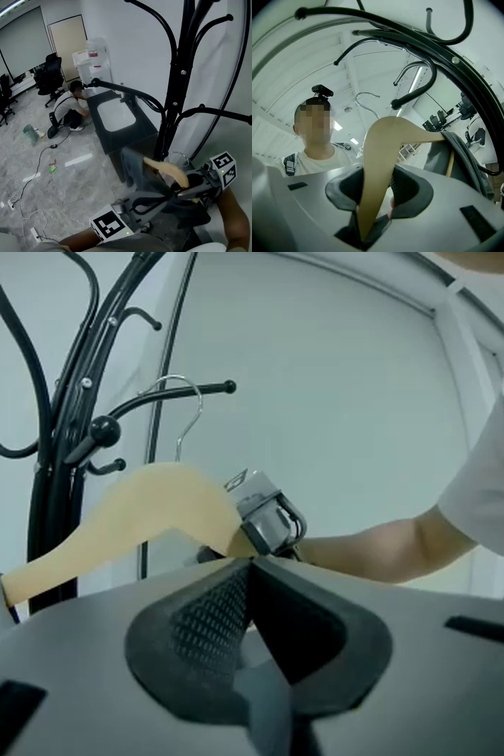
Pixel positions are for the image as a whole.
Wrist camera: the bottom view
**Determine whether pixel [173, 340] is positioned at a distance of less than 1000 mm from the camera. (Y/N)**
Y.

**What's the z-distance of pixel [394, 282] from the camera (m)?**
Roughly 0.742 m.

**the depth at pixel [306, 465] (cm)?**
Roughly 74.5 cm.

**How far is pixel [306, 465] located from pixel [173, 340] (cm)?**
Roughly 66.8 cm.

